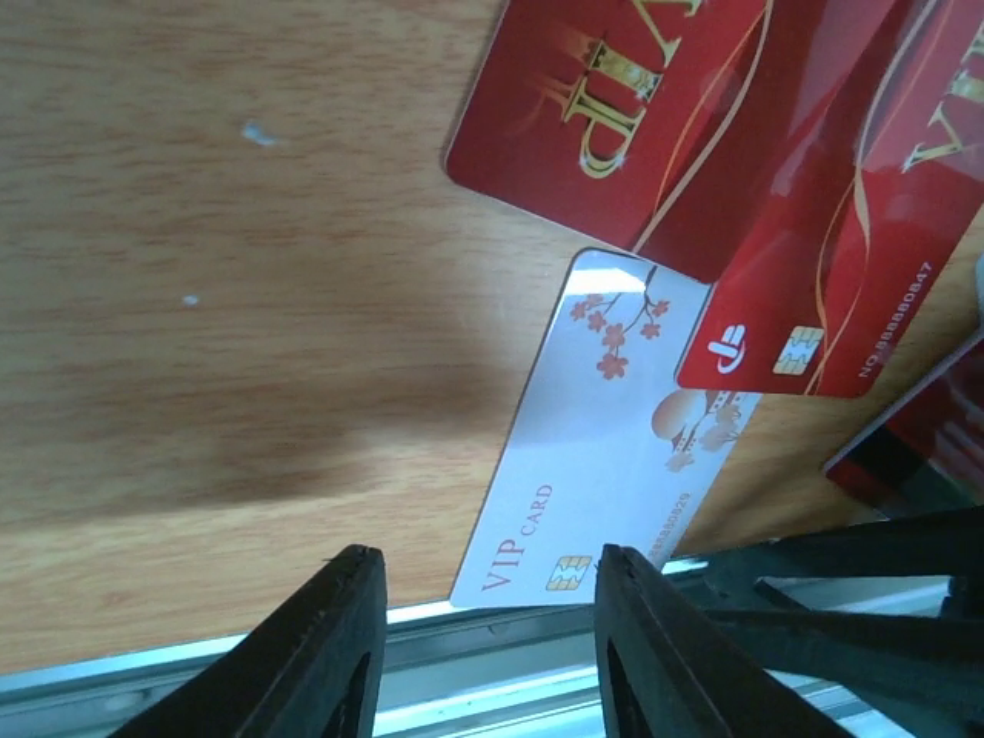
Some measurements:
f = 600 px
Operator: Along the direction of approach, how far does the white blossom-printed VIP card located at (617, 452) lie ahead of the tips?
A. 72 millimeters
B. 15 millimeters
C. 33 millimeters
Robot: C
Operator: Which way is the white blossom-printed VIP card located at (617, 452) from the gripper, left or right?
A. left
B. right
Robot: B
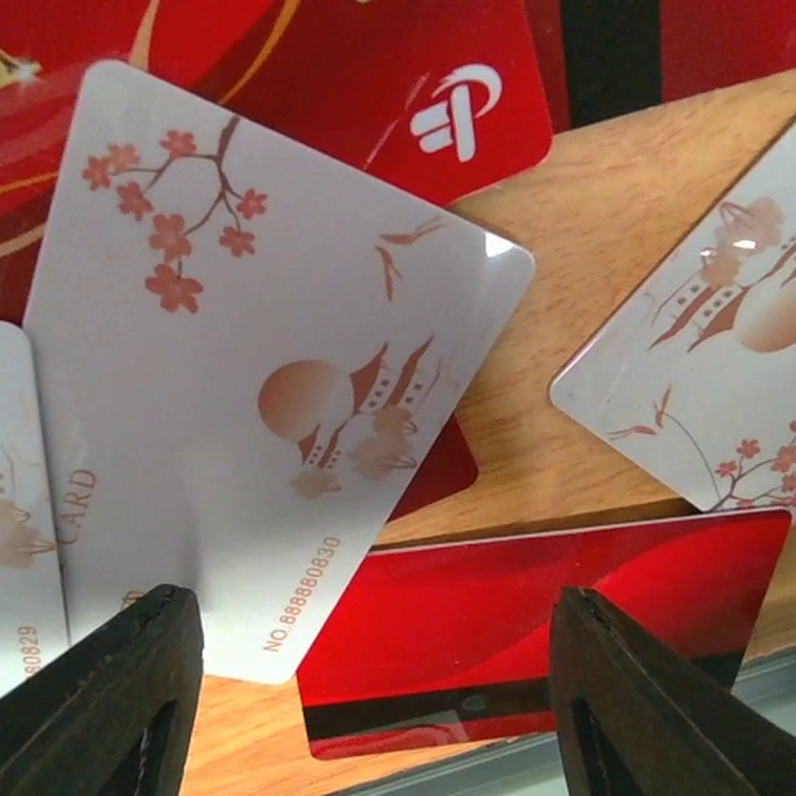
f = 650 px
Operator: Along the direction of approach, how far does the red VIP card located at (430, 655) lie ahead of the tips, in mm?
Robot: 13 millimeters.
